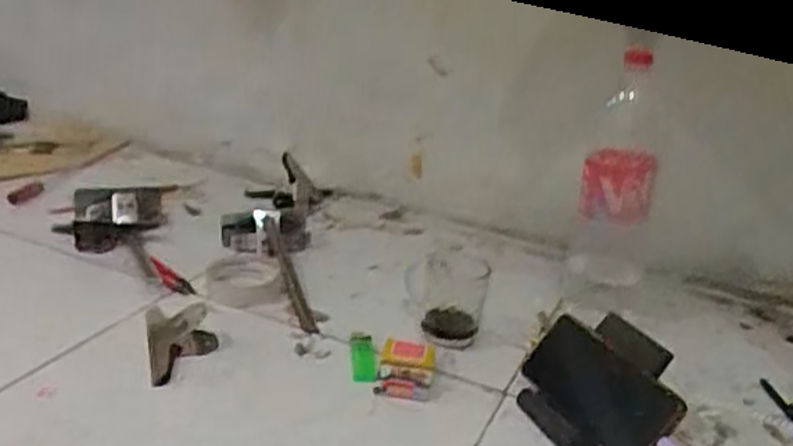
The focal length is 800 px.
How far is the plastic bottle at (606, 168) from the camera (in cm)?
90.7
